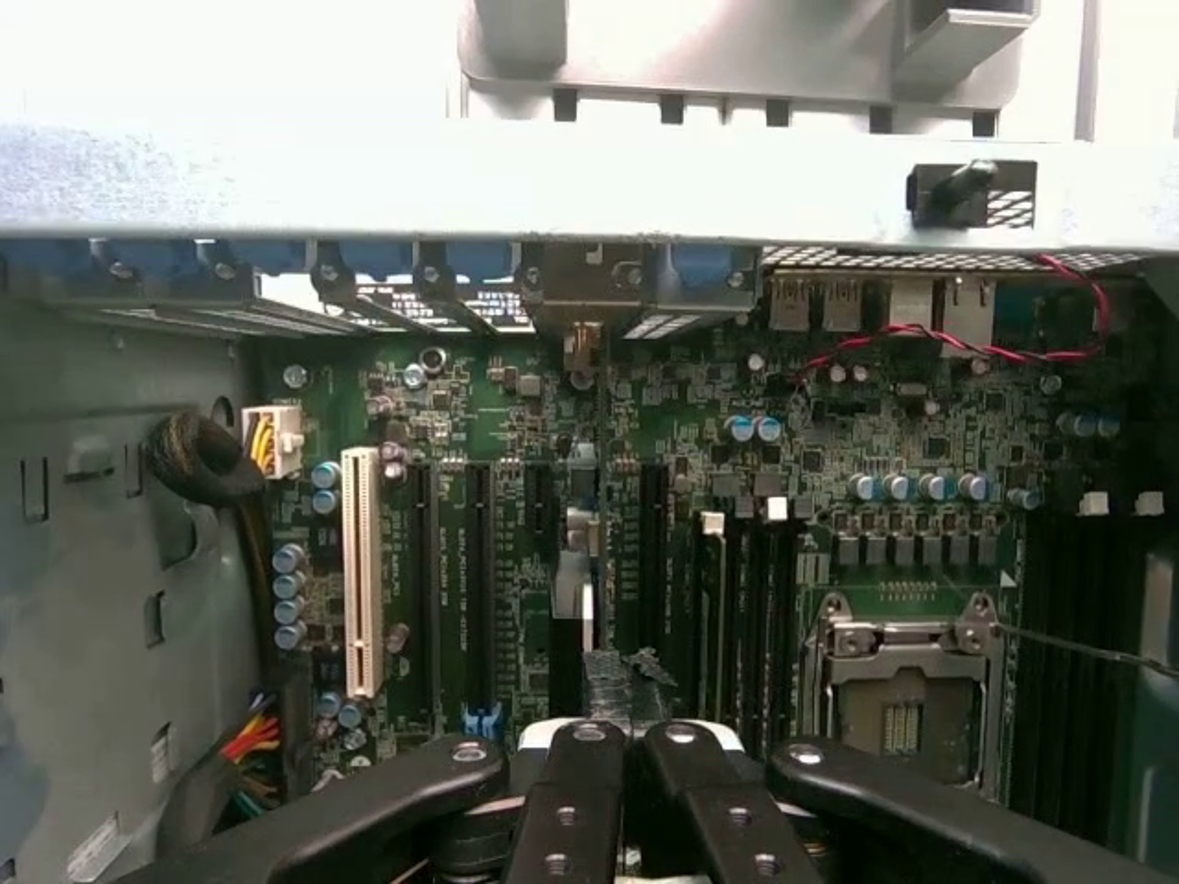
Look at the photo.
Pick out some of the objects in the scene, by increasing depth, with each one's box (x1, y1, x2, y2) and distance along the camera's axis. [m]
1. black cable bundle: [146, 411, 265, 508], 0.192 m
2. white expansion slot: [341, 448, 385, 698], 0.243 m
3. blue capacitor: [309, 460, 341, 490], 0.249 m
4. blue capacitor: [311, 490, 341, 516], 0.249 m
5. blue capacitor: [724, 416, 755, 444], 0.249 m
6. blue capacitor: [273, 543, 306, 575], 0.250 m
7. black memory slot: [523, 462, 558, 565], 0.250 m
8. blue capacitor: [273, 571, 306, 600], 0.250 m
9. blue capacitor: [755, 416, 783, 444], 0.251 m
10. blue capacitor: [273, 597, 306, 626], 0.251 m
11. black memory slot: [407, 464, 440, 713], 0.252 m
12. blue capacitor: [274, 621, 308, 650], 0.252 m
13. blue capacitor: [315, 691, 343, 718], 0.255 m
14. black memory slot: [637, 464, 669, 654], 0.255 m
15. blue capacitor: [337, 700, 365, 729], 0.256 m
16. black memory slot: [464, 464, 496, 709], 0.257 m
17. green motherboard: [263, 295, 1157, 797], 0.259 m
18. black memory slot: [763, 527, 796, 753], 0.261 m

